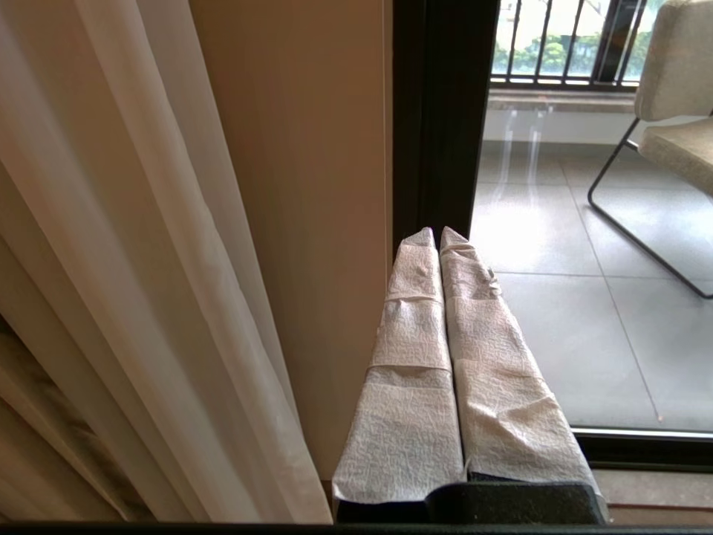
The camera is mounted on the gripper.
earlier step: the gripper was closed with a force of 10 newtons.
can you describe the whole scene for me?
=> a gripper with two fingers wrapped in whitish tape points toward a dark-framed glass door. pale curtains hang on the left beside a tan wall strip. through the glass there's a tiled balcony with a chair and a dark railing, with some greenery beyond.
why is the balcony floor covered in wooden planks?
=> it isn't, it's grey tiles.
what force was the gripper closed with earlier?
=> it was closed with 10 newtons of force.
Would the tan wall strip near (313,185) be more than 100 centimeters from the camera in this shot?
=> No.
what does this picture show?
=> it's a view past a gripper's wrapped fingers toward a curtain and a glass door leading to a balcony.
